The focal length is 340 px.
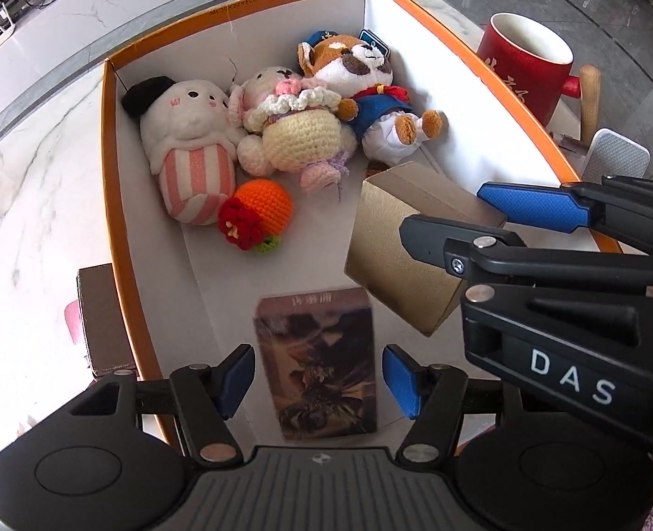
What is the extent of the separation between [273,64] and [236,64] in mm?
29

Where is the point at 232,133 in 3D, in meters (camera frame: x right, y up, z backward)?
(-0.061, 0.086, -0.205)

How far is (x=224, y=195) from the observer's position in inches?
7.92

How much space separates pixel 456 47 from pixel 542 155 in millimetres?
76

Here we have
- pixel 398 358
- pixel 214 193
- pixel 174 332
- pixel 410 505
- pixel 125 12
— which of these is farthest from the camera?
pixel 125 12

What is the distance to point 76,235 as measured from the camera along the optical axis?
0.237m

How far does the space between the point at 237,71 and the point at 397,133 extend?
13.2 centimetres

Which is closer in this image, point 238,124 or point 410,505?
point 410,505

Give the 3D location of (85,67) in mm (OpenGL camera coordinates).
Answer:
(-934, 777, -924)

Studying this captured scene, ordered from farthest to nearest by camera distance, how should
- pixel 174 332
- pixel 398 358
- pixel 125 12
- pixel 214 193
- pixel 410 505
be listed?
pixel 125 12 > pixel 214 193 > pixel 174 332 > pixel 398 358 > pixel 410 505

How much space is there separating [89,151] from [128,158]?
15.9cm

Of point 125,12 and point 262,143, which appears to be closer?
point 262,143

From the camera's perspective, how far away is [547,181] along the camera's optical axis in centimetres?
14.4

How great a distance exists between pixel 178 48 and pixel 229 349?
208 millimetres

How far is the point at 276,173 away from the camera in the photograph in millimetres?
224

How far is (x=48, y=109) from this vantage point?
0.995 feet

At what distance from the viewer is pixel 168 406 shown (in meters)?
0.085

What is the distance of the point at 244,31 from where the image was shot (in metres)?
0.198

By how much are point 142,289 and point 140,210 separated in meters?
0.053

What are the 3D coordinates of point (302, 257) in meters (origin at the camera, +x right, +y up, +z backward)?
(-0.015, 0.005, -0.222)

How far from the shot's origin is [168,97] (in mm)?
182

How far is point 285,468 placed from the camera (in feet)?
0.180

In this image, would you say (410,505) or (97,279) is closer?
(410,505)
